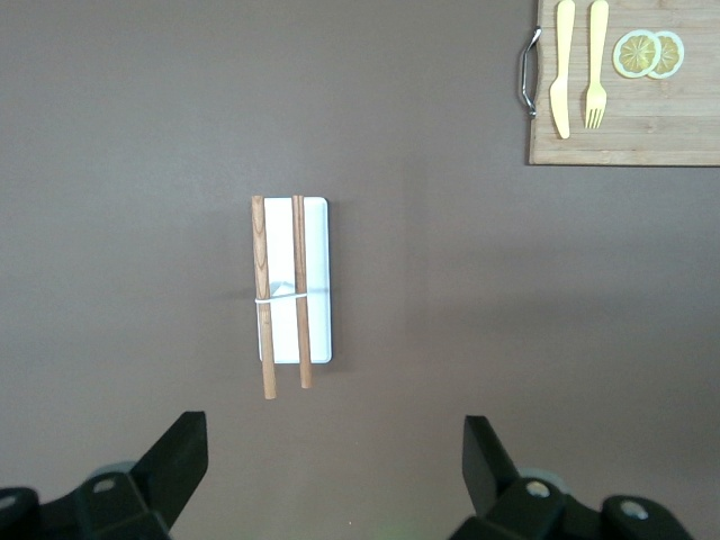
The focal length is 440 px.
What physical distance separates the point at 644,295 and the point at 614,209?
0.135 meters

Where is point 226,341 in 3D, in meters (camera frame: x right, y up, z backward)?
(-0.202, -0.098, -0.643)

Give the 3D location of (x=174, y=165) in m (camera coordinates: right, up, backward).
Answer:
(-0.262, 0.152, -0.604)

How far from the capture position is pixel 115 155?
60.1 cm

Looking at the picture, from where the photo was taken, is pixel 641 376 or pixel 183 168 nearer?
pixel 183 168

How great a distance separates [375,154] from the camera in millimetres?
602

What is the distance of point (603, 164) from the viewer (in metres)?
0.600

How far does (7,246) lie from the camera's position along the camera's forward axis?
0.620 metres

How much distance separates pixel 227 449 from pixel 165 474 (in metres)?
0.610

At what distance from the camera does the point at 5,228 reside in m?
0.616

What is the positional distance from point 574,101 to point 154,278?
2.074 ft

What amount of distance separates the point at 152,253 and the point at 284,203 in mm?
204

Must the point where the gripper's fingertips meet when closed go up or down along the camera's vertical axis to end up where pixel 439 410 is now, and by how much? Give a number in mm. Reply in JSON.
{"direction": "down", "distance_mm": 142}

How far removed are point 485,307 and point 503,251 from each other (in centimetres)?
8.5

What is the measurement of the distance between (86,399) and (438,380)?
0.534m

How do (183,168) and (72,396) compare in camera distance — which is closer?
(183,168)

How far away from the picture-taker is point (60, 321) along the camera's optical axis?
0.637 meters

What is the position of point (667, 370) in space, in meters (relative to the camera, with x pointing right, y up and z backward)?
(0.457, -0.144, -0.649)

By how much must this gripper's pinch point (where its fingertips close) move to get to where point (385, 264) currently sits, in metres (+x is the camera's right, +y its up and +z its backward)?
(0.041, 0.076, -0.461)

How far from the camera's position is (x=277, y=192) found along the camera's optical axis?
0.610 meters

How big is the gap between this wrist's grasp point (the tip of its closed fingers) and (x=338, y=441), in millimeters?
539

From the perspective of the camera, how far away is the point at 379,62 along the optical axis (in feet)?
1.912

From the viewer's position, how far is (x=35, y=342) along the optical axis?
2.105 feet

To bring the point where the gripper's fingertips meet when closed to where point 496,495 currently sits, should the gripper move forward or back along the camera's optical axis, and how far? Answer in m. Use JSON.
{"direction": "back", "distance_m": 0.050}
